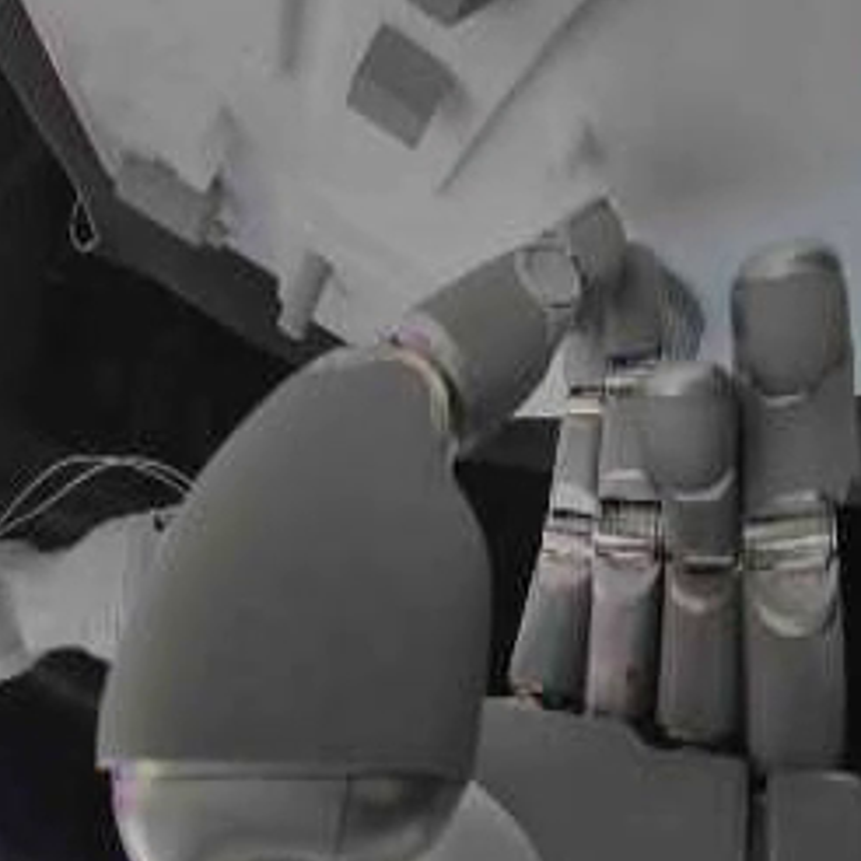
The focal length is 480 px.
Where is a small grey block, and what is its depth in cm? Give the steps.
Pixel: (397, 82)
Edge pixels: (374, 124), (421, 50)
Span in pixels = √((421 − 374)² + (124 − 50)²) = 88 px
Actual span ≈ 1.9 cm
Depth = focal length × actual span ÷ span in pixels = 480 × 1.9 ÷ 88 = 10.4 cm
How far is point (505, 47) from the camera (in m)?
0.097
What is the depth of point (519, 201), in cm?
15.4
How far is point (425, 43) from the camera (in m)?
0.103
